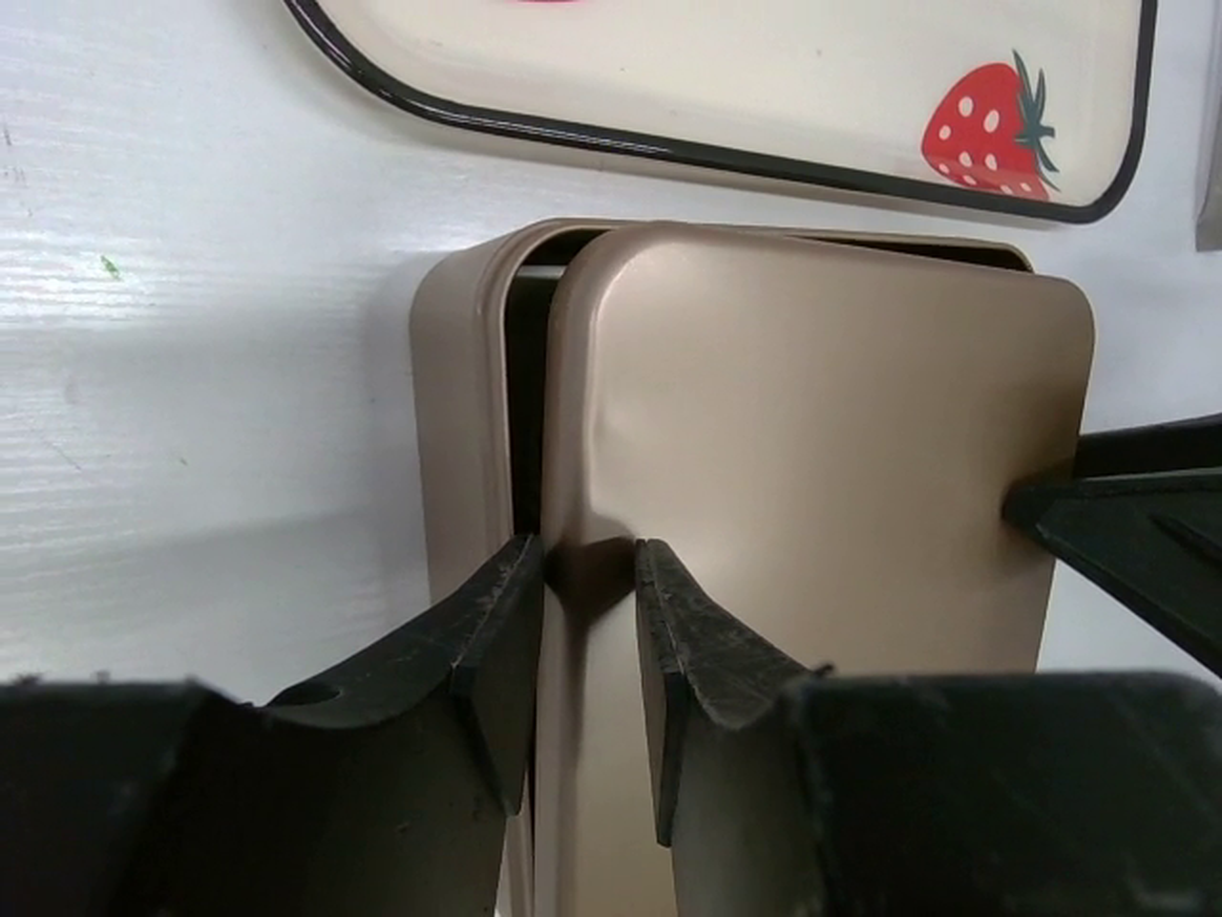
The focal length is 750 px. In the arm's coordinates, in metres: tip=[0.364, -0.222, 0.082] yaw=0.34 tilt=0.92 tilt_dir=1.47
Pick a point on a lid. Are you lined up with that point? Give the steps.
Lid: at (816, 415)
Going straight down, the gripper lands at: (587, 550)
Offset right in the image ≈ 0.057 m
Offset up in the image ≈ 0.026 m
Image right, in the arm's axes = (cos(yaw), sin(yaw)) = (cos(0.34), sin(0.34)) = (0.943, 0.333)
Image up, in the arm's axes = (-sin(yaw), cos(yaw)) = (-0.333, 0.943)
Move = offset right × image right + offset up × image up = 0.057 × (0.943, 0.333) + 0.026 × (-0.333, 0.943) = (0.045, 0.043) m
Target = tip + move = (0.364, -0.222) + (0.045, 0.043) = (0.409, -0.179) m
Length of the move = √(0.045² + 0.043²) = 0.062 m
Lined up (within 0.02 m)? 0.062 ≥ 0.02, so no
